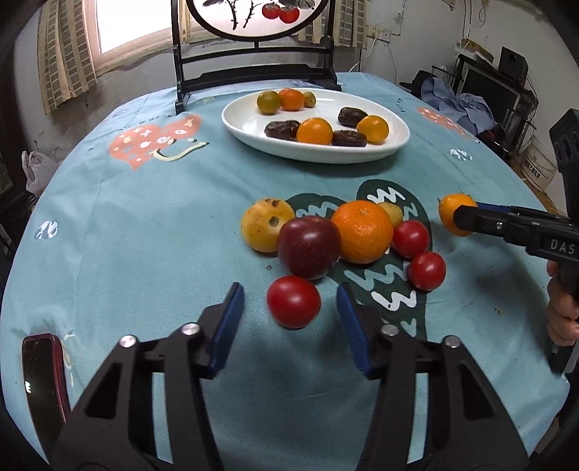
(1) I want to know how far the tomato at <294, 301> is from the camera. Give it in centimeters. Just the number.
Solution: 11.3
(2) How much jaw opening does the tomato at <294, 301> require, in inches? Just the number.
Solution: 1.1
